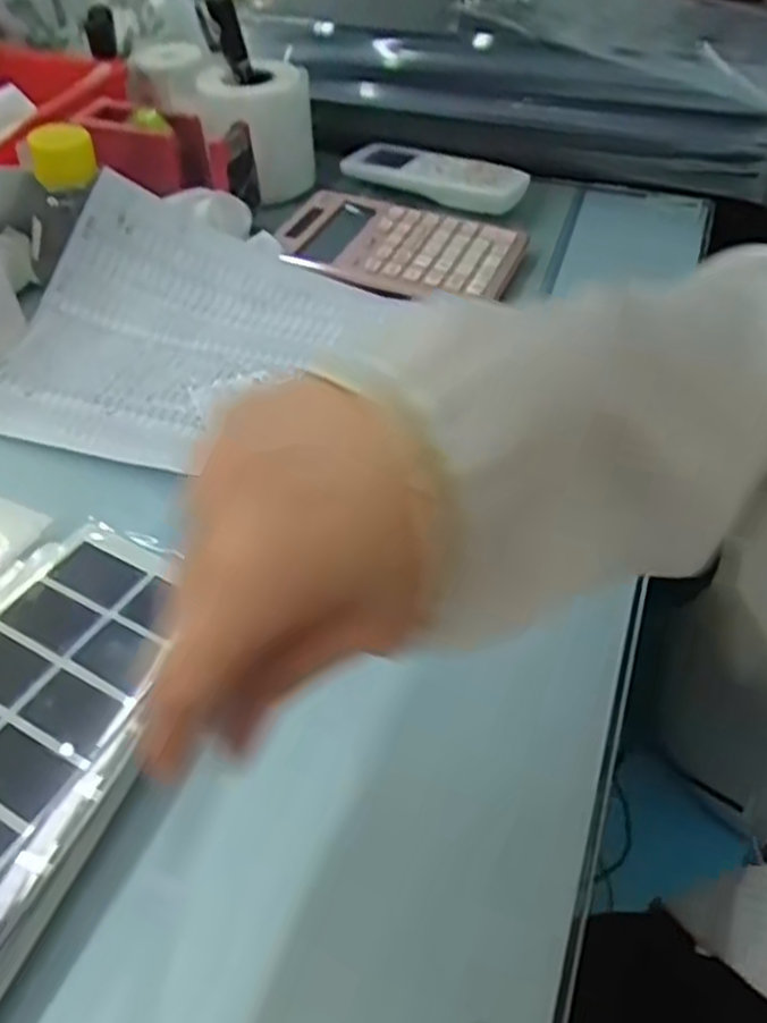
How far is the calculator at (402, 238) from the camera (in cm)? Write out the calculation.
Edge pixels: (281, 226), (515, 273)
Actual span ≈ 18.2 cm
Span in the image = √((515 − 281)² + (273 − 226)²) = 239 px
Focal length ≈ 810 px
Depth = focal length × actual span / span in the image = 810 × 18.2 / 239 = 61.7 cm
